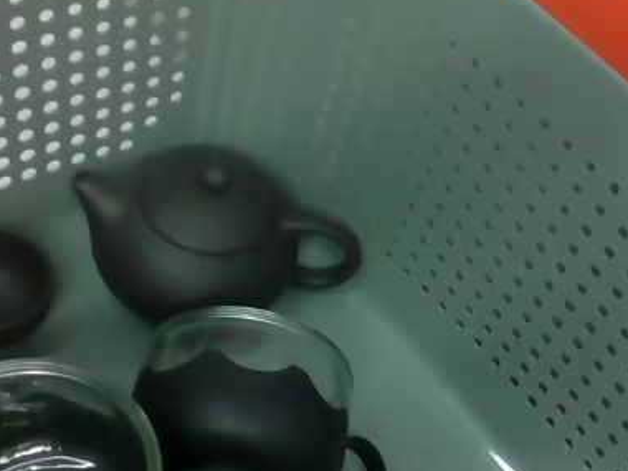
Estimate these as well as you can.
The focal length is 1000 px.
Please determine how far apart point (466, 283) and point (166, 167) are. Answer in cm. Reply in plain English.
The vector from point (466, 283) to point (166, 167) has a length of 12.2cm.
Give the depth of point (420, 240) relative to the camera. Answer in cm. Reply in plain English.
In camera coordinates, point (420, 240) has a depth of 38.2cm.
Given point (466, 283) and point (209, 432), return the one closer to the camera. Reply in plain English.
Depth-wise, of point (466, 283) and point (209, 432), the nearer is point (209, 432).
Is point (590, 420) more distant from the camera than 58cm? Yes or no?
No.
Depth reading at point (580, 425) (cm)? Reply in plain English.
Measured from the camera, point (580, 425) is 35.1cm away.
Say the depth of point (166, 167). Answer in cm. Reply in plain English.
The distance between the lens and point (166, 167) is 38.4cm.
Find the distance between point (37, 53) and the camera. Answer in cm. Reply in plain English.
Point (37, 53) sits 34.9cm from the camera.
How far apart, point to point, are point (37, 53) and point (580, 425) (cm)? Reply in plain English.
Point (580, 425) lies at a distance from point (37, 53) of about 22.9cm.
